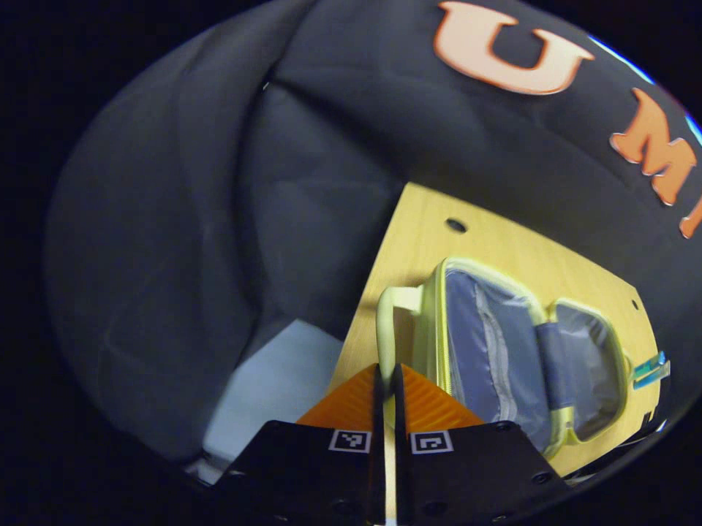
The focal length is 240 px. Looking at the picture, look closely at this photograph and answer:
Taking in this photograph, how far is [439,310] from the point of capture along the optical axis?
20.2cm

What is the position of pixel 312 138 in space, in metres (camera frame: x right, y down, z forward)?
(-0.107, -0.345, 0.497)

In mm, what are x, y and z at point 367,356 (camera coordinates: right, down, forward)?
(16, 126, 255)

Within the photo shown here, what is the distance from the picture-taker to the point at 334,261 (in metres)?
0.75

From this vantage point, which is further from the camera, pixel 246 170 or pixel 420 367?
pixel 246 170

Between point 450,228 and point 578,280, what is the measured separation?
44.2cm

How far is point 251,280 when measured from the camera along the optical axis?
0.68 metres

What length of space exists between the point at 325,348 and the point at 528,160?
1079 mm

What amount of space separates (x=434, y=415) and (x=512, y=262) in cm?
50.1

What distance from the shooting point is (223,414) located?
2.257 feet

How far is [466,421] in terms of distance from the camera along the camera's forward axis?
0.07 meters

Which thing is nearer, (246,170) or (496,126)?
(496,126)

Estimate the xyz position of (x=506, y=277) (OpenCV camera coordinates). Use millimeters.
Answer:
(223, 24, 283)

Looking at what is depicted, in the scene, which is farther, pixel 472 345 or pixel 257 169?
pixel 257 169

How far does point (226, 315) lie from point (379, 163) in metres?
0.65

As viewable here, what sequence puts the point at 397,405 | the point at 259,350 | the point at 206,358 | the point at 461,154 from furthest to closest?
the point at 259,350 → the point at 206,358 → the point at 461,154 → the point at 397,405

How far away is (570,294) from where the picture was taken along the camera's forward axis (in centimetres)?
38.9

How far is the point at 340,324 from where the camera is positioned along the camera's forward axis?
3.175ft

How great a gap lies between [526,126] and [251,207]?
690 mm

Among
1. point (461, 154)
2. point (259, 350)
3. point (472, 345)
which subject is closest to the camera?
point (472, 345)

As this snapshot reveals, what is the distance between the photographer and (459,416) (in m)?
0.07

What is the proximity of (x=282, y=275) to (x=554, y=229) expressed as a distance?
2.879 feet

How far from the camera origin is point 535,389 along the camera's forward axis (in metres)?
0.19
